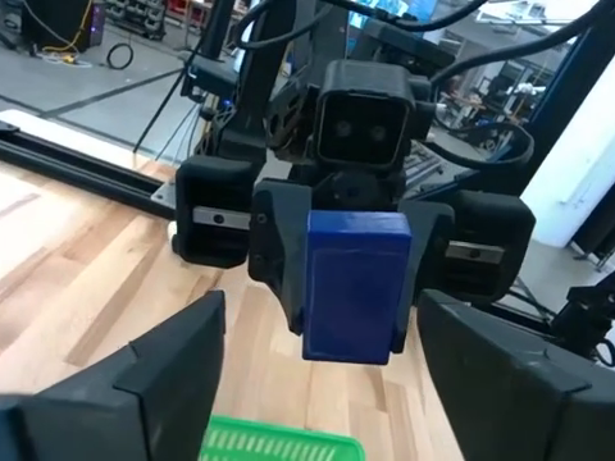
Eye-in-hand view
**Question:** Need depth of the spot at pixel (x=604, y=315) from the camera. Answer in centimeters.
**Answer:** In this image, the depth of the spot at pixel (x=604, y=315) is roughly 63.7 centimeters.

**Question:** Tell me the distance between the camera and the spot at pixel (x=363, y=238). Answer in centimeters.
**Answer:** Judging by eye, the spot at pixel (x=363, y=238) is 13.7 centimeters from the camera.

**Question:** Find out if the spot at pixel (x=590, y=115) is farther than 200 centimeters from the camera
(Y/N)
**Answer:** Y

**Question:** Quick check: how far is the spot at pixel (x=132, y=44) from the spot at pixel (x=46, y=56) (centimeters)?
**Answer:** From the spot at pixel (x=132, y=44) to the spot at pixel (x=46, y=56) it is 135.3 centimeters.

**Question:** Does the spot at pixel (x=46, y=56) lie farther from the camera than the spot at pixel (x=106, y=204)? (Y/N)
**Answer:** Y

